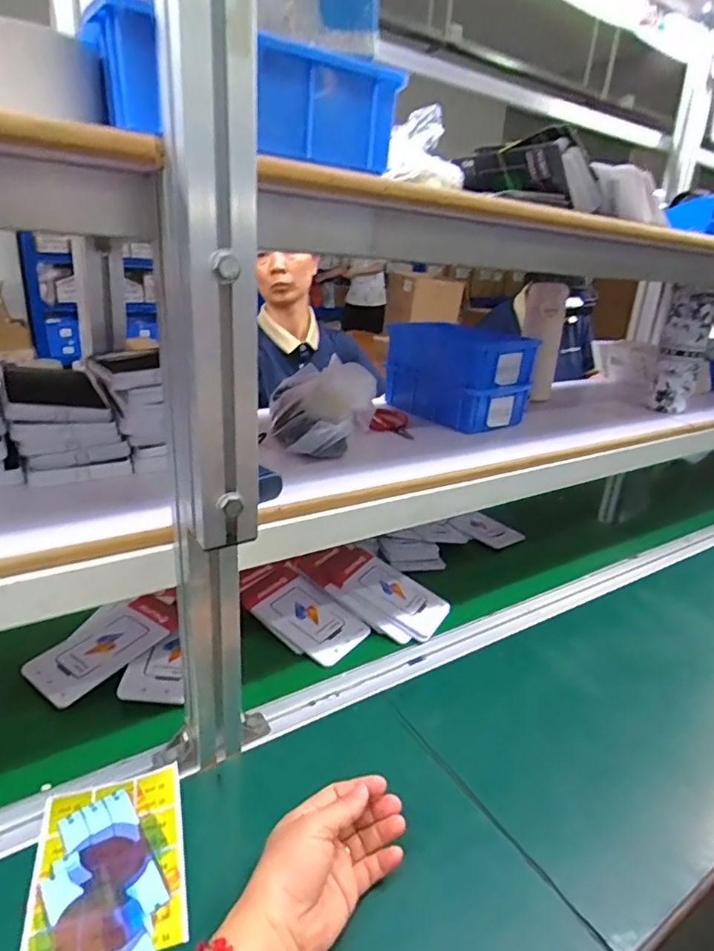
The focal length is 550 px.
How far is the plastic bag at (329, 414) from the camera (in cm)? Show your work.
Opposite edges: (268, 406), (374, 406)
Actual size ≈ 12.1 cm
Apparent size = 374 - 268 = 106 px
Depth = focal length × actual size / apparent size = 550 × 12.1 / 106 = 62.8 cm
